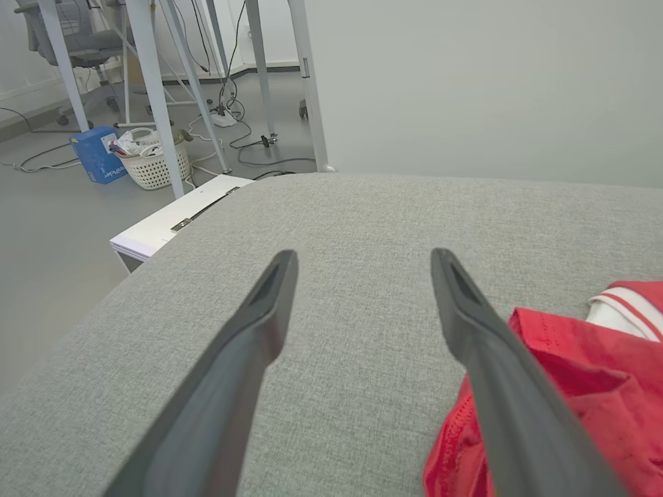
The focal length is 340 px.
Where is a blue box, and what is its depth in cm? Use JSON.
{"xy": [103, 166], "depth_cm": 131.2}
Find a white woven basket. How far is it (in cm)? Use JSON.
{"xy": [146, 168], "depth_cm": 120.7}
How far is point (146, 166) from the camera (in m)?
1.201
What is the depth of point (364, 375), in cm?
19.4
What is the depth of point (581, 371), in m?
0.160
